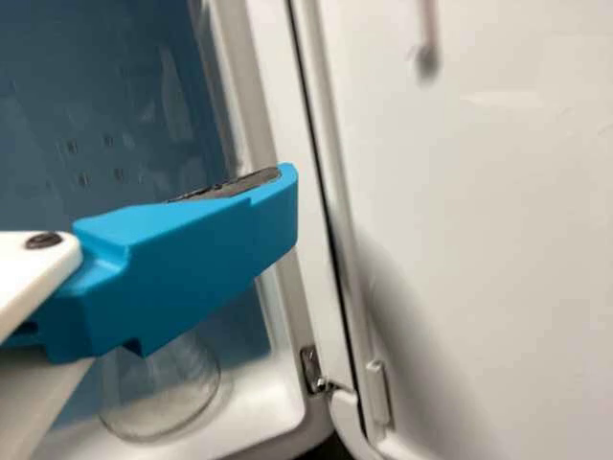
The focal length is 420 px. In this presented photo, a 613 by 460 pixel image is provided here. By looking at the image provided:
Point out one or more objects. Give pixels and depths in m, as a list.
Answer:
- open door [479, 241]: 0.154 m

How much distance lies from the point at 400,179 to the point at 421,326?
67 millimetres

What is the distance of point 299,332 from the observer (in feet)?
0.829

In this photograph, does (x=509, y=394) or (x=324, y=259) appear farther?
(x=324, y=259)

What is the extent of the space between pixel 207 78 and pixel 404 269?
17.9 cm

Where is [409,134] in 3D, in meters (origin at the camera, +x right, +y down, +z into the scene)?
(0.041, -0.037, 0.160)

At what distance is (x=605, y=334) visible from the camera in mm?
133

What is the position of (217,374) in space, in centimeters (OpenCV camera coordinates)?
(-6.7, 11.3, 32.9)

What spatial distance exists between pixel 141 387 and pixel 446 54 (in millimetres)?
317

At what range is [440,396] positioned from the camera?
192mm

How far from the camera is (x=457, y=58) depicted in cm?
13.9

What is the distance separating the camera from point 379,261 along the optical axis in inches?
7.57

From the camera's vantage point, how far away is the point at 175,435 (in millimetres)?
276

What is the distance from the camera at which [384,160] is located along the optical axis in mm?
172

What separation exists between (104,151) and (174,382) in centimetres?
21.3

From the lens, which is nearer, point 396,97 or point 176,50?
point 396,97

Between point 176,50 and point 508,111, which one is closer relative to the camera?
point 508,111

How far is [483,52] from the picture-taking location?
0.132 m
